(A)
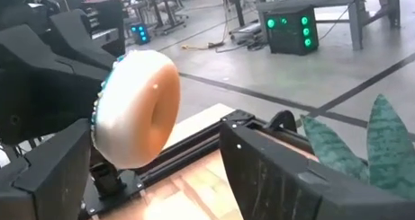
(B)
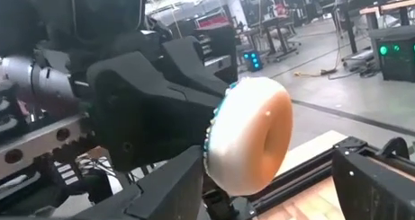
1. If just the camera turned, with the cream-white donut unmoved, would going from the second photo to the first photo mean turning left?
no
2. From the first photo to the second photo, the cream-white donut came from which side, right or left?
left
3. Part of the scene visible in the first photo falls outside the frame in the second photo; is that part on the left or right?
right
